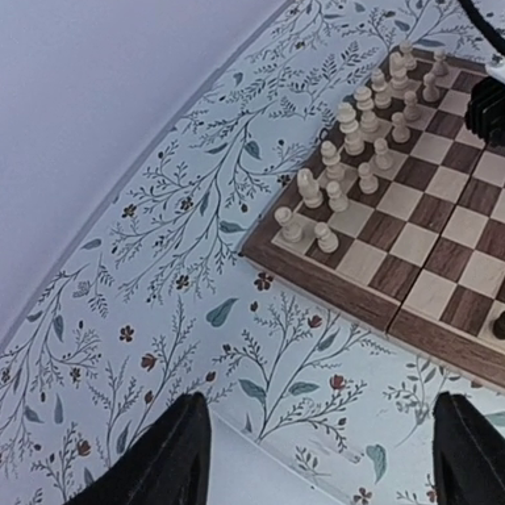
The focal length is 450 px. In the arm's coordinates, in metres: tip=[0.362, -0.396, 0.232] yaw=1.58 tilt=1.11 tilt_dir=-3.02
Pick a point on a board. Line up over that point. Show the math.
Board: at (426, 264)
Spot straight below the gripper: (396, 459)
Gap right in the image: about 0.033 m
Gap up in the image: about 0.136 m
Image right, in the arm's axes = (cos(yaw), sin(yaw)) = (cos(1.58), sin(1.58)) = (-0.009, 1.000)
Image up, in the arm's axes = (-sin(yaw), cos(yaw)) = (-1.000, -0.009)
Move = gap right * image right + gap up * image up = 0.033 * (-0.009, 1.000) + 0.136 * (-1.000, -0.009) = (-0.136, 0.032) m
Target = tip + move = (0.362, -0.396) + (-0.136, 0.032) = (0.226, -0.364) m
Distance to move = sqrt((-0.136)^2 + 0.032^2) = 0.140 m
Lined up to begin with (within 0.02 m)? 0.140 >= 0.02, so no
